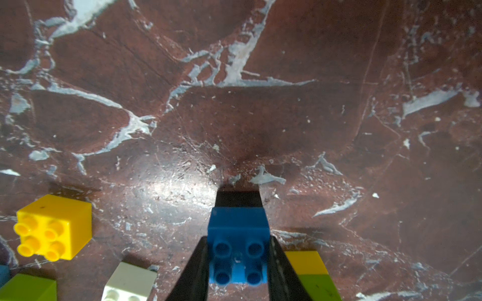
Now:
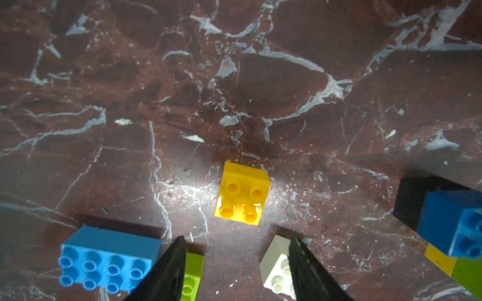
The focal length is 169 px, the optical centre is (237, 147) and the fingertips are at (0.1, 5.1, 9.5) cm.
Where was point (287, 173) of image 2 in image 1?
[115, 205]
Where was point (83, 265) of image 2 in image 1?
out of view
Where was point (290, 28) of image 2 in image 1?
[73, 64]
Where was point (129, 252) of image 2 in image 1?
out of view
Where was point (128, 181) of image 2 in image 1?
out of view
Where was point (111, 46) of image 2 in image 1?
out of view
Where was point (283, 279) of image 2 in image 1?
out of view
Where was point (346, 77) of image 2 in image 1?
[147, 113]
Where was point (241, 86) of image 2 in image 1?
[40, 122]
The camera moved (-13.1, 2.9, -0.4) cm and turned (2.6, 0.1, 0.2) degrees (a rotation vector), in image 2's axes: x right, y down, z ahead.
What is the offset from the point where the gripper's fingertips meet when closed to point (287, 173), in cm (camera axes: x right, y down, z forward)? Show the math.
In image 1: (115, 205)
Lens distortion: small
Without the rotation = (115, 205) rotated by (-2.6, -0.1, -0.2) degrees = (113, 214)
Parallax in x = 113 - 287 = -174 px
Pixels from centre = 113 - 237 = -124 px
Depth = (focal length × move right - pixels from centre × move ahead) / parallax = (169 × (-13.1) - (-124) × (-0.4)) / (-174) = (-2213.9 - 49.6) / (-174) = -2263.5 / (-174) = 13.0 cm
Right of the camera = (x - centre x) × depth / focal length = (287 - 237) × 13.0 / 169 = 3.8 cm
Down from the camera = (y - centre y) × depth / focal length = (173 - 147) × 13.0 / 169 = 2.0 cm
Offset = (right, down, depth) - fingertips = (3.8, 2.0, 13.0) - (0.1, 5.1, 9.5) = (3.7, -3.1, 3.5) cm
Between the fingers? no
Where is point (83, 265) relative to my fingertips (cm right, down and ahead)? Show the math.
In image 1: out of view, so can't triangulate
Depth by eye ≈ 11.8 cm
Right of the camera ≈ -10.8 cm
Down from the camera ≈ 7.7 cm
Offset = (right, down, depth) - fingertips = (-10.8, 7.7, 11.8) - (0.1, 5.1, 9.5) = (-10.9, 2.6, 2.3) cm
Between the fingers? no
